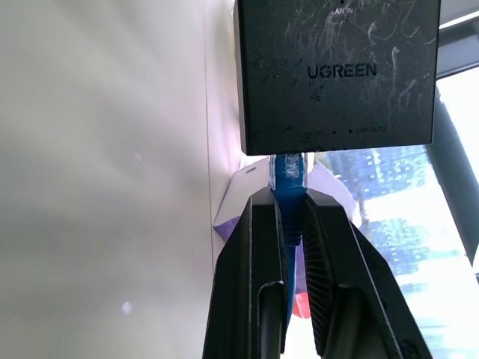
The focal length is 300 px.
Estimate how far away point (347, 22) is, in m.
0.07
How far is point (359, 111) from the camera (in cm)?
7.3
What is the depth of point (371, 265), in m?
0.06
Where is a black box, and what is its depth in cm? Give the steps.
Location: (337, 74)
Edge pixels: (238, 77), (435, 77)
Apparent size = 435 - 238 = 197 px
Physical size ~ 4.9 cm
Distance = focal length * physical size / apparent size = 300 * 4.9 / 197 = 7.5 cm
